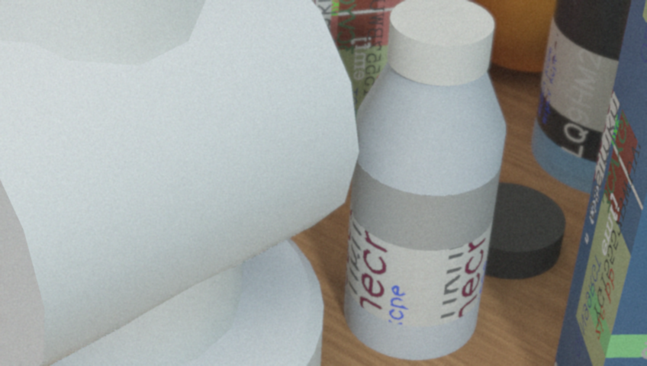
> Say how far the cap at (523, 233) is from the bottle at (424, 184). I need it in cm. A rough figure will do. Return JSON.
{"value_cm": 9}
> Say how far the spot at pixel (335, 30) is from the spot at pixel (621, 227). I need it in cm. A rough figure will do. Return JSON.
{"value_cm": 17}
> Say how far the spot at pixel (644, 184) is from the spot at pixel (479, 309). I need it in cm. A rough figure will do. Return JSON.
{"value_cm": 12}
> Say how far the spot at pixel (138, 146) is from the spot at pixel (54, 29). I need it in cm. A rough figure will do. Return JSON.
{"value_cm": 3}
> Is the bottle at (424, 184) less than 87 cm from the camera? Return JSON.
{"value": true}
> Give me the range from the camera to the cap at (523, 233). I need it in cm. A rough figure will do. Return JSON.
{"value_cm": 42}
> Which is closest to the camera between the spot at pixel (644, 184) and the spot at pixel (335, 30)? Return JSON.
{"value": "spot at pixel (644, 184)"}
